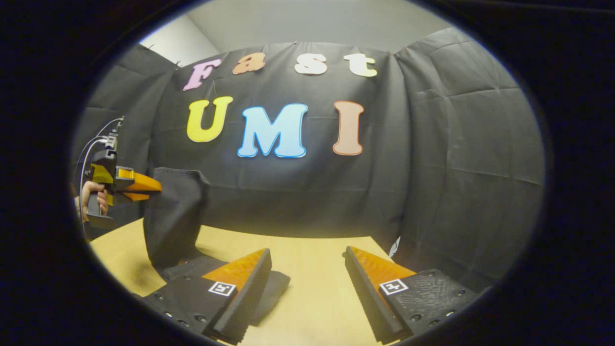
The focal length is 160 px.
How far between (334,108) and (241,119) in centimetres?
50.3

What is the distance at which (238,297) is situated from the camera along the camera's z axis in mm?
59

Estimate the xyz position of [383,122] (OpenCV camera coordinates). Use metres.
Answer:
(0.430, -0.338, 0.831)

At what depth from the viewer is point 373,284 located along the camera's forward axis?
0.246 ft

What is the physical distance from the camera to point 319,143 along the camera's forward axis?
812 mm

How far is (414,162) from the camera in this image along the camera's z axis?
0.80 metres

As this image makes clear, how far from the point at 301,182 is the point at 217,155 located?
47.9 cm

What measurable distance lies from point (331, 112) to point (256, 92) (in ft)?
1.46

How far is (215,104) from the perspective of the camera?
0.80m

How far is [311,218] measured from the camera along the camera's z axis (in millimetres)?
798

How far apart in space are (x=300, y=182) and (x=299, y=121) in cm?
35.6

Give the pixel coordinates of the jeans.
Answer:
[177, 217]

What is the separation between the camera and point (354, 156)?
0.82 meters

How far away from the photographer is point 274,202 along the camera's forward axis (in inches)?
30.95

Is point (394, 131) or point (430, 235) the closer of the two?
point (430, 235)

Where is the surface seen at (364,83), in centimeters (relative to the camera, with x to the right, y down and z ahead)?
(35.8, -65.2, 84.8)

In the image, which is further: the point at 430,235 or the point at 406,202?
the point at 406,202
